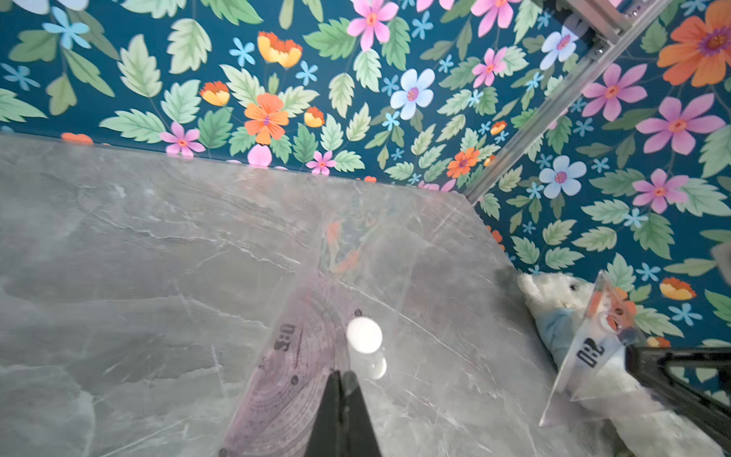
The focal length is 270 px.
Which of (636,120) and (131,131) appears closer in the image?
(131,131)

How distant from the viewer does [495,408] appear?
0.386m

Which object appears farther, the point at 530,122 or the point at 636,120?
the point at 530,122

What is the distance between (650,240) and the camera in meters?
0.524

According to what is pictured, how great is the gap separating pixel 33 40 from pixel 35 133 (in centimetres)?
12.0

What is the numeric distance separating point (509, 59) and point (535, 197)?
1.015 feet

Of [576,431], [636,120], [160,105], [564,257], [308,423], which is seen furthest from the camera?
[564,257]

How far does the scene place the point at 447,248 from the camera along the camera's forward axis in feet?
1.895

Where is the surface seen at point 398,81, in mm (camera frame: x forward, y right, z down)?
(483, 56, -242)

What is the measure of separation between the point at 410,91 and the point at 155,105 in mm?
415

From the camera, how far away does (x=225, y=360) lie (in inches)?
10.55

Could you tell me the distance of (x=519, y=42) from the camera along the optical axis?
1.673 ft

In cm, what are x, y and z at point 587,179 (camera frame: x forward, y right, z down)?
(59.9, 46.3, -9.5)

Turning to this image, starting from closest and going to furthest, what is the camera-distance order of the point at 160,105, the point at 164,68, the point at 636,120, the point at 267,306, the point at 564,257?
the point at 267,306 < the point at 164,68 < the point at 160,105 < the point at 636,120 < the point at 564,257

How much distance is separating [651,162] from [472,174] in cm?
32.4

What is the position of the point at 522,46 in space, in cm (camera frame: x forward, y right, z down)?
(51.7, 28.4, -31.2)

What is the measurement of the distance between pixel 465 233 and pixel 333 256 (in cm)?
36.5

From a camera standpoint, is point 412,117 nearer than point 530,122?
Yes

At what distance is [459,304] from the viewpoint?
0.485 metres

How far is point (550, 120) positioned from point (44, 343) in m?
0.885

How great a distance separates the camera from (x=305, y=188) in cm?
48.7

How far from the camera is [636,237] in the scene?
0.538m

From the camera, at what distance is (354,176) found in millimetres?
610
